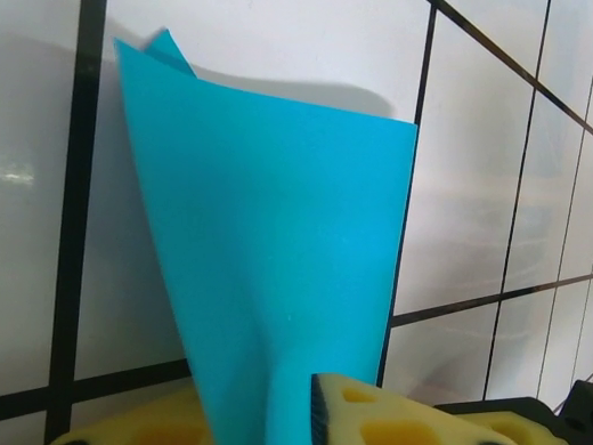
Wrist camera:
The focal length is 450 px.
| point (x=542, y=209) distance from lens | 24.5 centimetres. |
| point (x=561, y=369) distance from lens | 33.7 centimetres. |
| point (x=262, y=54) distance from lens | 9.3 centimetres. |
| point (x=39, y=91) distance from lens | 6.3 centimetres. |
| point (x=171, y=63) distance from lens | 7.8 centimetres. |
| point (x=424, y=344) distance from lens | 16.5 centimetres. |
